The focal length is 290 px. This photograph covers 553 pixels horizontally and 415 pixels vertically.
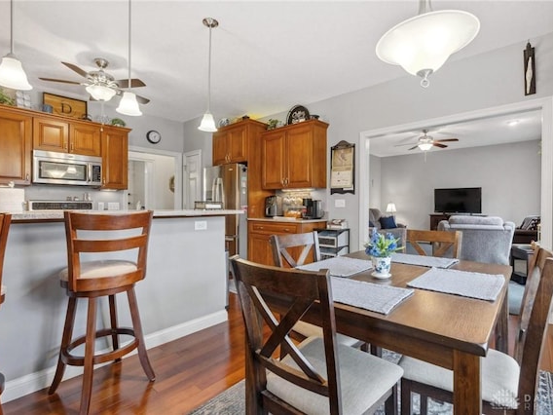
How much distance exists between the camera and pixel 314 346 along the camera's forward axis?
1.28 metres

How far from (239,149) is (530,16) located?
12.1 ft

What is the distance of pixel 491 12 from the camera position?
2287 mm

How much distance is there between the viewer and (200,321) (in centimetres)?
259

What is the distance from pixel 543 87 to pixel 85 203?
5617mm

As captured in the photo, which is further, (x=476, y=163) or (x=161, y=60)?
(x=476, y=163)

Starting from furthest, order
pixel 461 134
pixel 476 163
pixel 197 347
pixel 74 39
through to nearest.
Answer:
1. pixel 476 163
2. pixel 461 134
3. pixel 74 39
4. pixel 197 347

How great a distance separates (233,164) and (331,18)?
8.93 ft

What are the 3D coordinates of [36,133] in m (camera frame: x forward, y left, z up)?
(3.80, 3.07, 0.94)

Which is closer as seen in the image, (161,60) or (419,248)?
(419,248)

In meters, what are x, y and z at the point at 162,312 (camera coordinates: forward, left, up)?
(2.37, 0.93, -0.85)

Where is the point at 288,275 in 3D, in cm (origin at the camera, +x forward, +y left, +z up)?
(84, -4, -20)

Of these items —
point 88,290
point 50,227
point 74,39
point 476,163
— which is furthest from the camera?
point 476,163

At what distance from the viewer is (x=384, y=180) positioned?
889cm

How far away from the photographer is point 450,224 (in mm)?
4002

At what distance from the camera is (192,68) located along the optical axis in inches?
135

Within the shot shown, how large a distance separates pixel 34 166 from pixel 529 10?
5471 millimetres

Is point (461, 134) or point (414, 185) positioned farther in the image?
point (414, 185)

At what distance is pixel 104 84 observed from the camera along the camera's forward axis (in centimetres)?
270

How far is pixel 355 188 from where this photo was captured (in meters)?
3.88

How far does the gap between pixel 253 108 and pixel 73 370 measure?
4.05 meters

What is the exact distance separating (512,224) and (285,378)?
4133 millimetres

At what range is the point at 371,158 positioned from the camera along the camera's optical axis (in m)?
8.50
